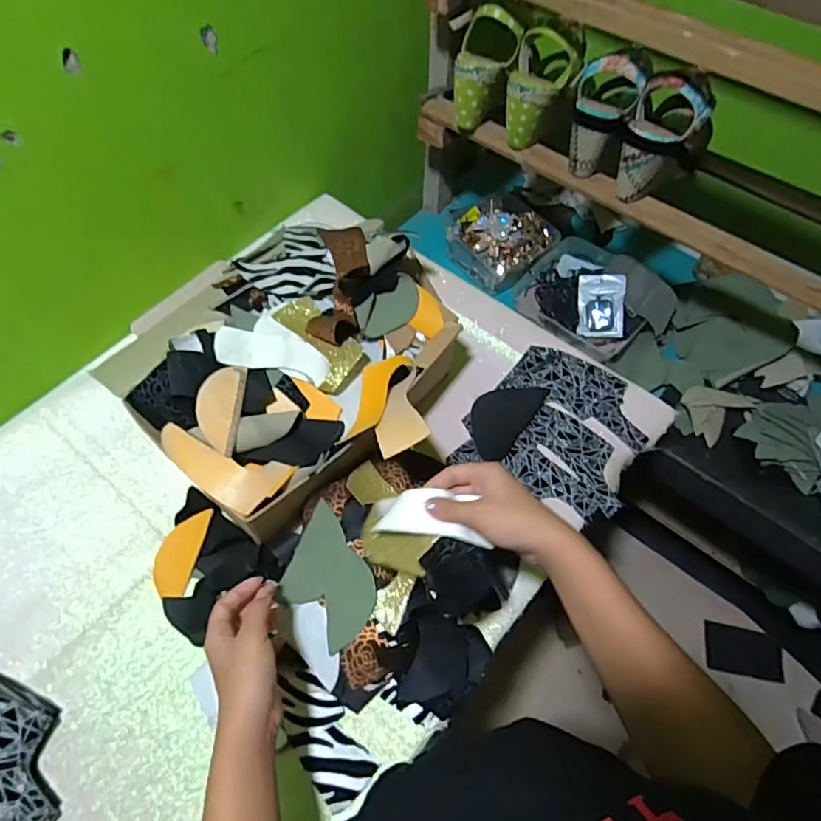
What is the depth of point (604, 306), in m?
0.827
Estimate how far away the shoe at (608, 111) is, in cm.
67.3
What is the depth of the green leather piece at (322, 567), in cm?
53.9
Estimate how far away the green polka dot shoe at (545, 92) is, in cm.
69.9
